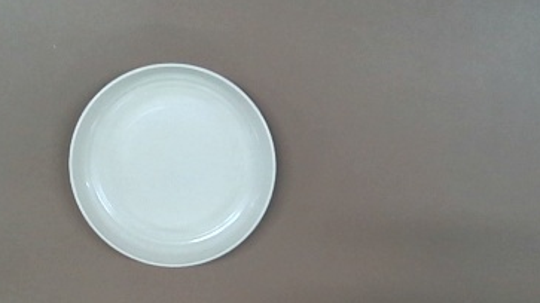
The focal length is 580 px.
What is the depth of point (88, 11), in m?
0.54
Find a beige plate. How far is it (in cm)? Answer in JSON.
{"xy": [171, 164], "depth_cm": 57.3}
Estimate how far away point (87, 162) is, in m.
0.56
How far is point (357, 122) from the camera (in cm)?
56.9
